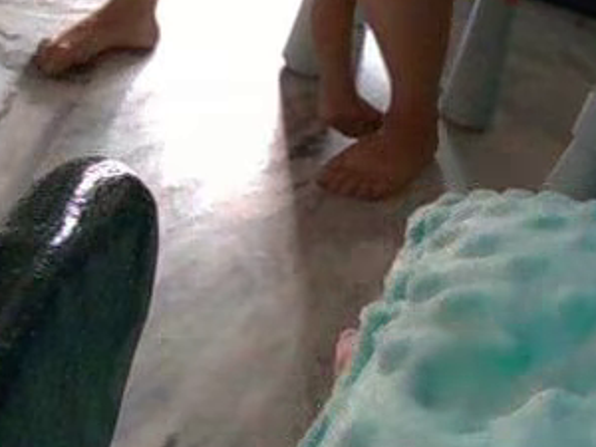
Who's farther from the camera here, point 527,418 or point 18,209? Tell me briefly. The farther one is point 527,418.
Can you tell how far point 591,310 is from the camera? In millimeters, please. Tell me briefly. It's roughly 178 mm from the lens.
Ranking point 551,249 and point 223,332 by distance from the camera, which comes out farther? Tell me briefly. Point 223,332 is further away.
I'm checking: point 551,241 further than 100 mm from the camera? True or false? true
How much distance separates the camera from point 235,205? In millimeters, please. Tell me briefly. Its depth is about 982 mm.
